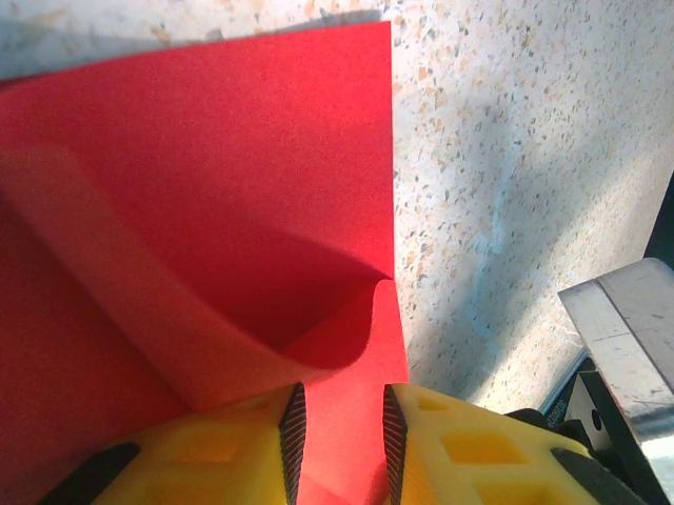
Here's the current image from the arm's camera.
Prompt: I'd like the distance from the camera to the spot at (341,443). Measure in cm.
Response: It's about 11.4cm away.

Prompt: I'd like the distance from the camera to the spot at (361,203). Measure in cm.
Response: It's about 8.8cm away.

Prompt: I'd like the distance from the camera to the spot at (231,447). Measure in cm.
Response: It's about 6.5cm away.

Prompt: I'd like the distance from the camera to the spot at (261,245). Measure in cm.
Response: It's about 7.3cm away.

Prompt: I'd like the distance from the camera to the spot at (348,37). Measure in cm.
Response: It's about 7.1cm away.

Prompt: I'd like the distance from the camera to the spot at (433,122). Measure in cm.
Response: It's about 9.9cm away.

